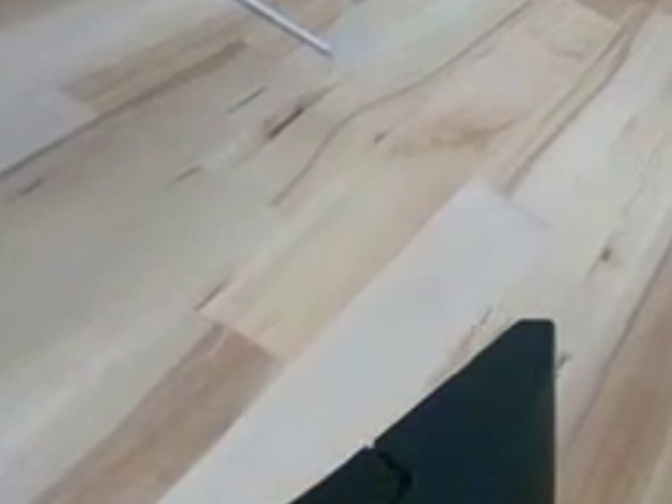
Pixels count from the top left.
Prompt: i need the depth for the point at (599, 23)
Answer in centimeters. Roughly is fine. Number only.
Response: 60

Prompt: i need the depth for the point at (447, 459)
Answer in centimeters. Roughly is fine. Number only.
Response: 7

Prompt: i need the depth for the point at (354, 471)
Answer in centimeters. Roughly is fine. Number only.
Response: 7

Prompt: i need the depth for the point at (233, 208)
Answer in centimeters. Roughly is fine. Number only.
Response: 42

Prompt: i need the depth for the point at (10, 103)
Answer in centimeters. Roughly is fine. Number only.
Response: 45

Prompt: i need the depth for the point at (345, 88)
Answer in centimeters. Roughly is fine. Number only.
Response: 49

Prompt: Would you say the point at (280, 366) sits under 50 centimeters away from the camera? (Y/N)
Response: Y

